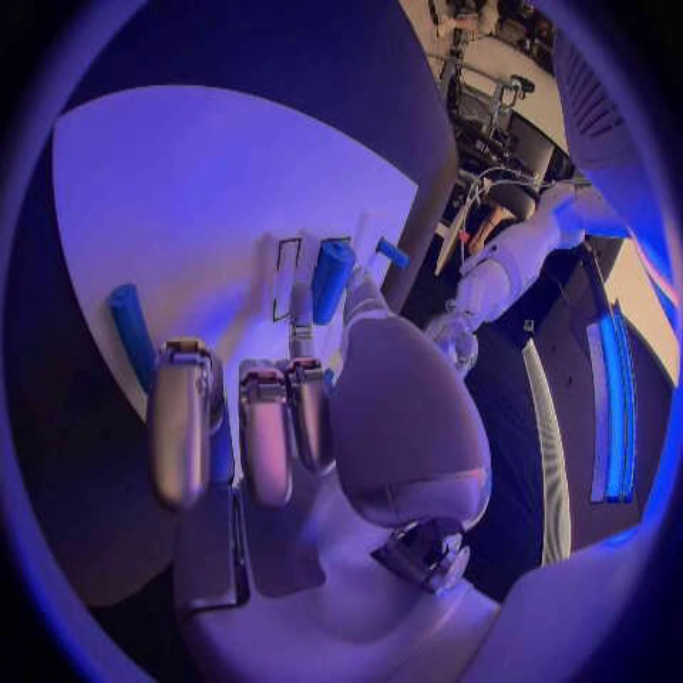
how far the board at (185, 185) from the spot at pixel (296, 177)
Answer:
roughly 7.2 centimeters
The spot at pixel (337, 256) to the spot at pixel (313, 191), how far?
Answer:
roughly 4.5 centimeters
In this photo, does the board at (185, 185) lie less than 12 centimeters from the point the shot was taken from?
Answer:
yes
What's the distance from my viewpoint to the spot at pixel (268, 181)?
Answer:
roughly 9.7 centimeters
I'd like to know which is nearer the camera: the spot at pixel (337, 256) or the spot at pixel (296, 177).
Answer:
the spot at pixel (296, 177)
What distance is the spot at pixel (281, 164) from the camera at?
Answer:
roughly 9.7 centimeters
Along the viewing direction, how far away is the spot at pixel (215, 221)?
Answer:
roughly 8.5 centimeters
